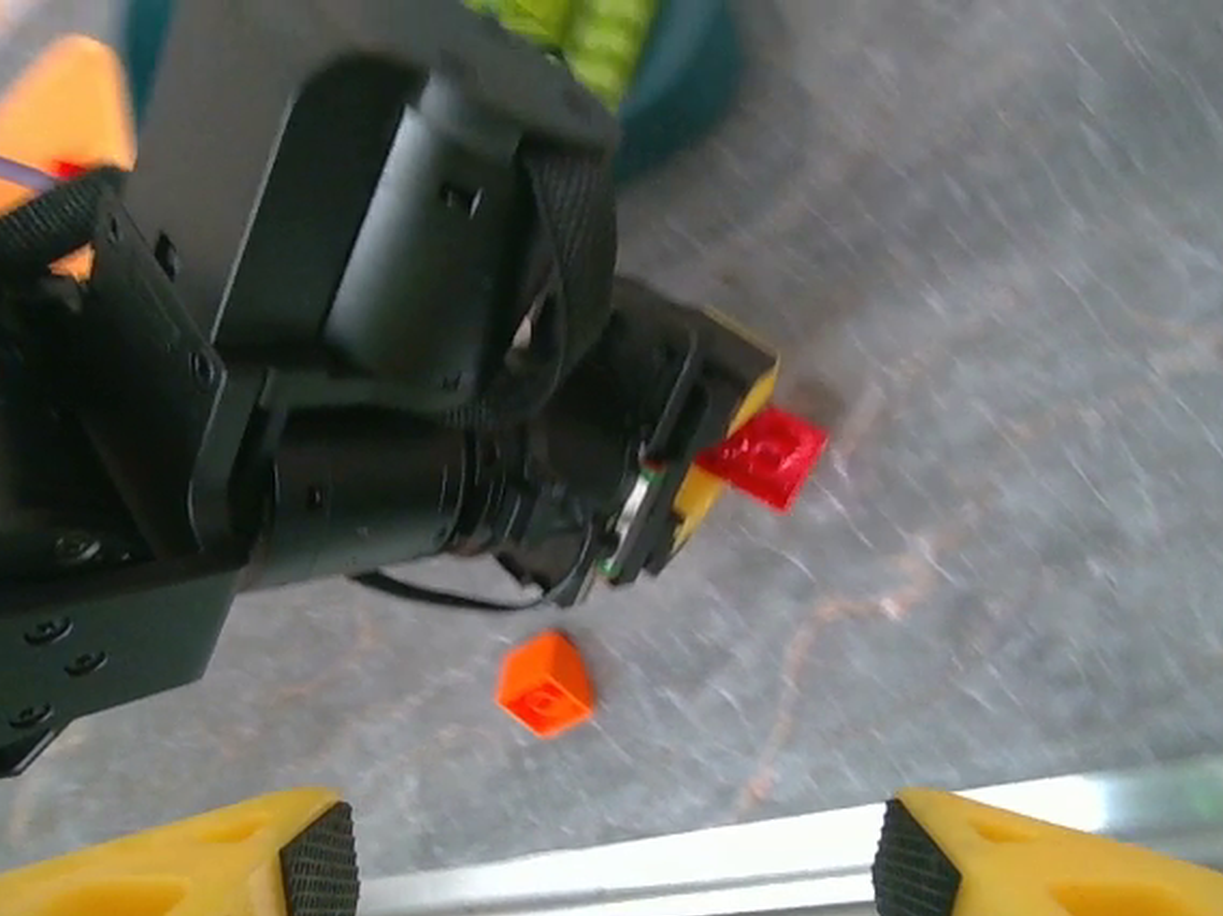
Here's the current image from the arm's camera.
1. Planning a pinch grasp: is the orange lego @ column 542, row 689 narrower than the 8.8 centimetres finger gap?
Yes.
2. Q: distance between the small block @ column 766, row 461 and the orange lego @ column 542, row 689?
15.2 centimetres
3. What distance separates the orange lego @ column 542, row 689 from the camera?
Depth: 38.2 centimetres.
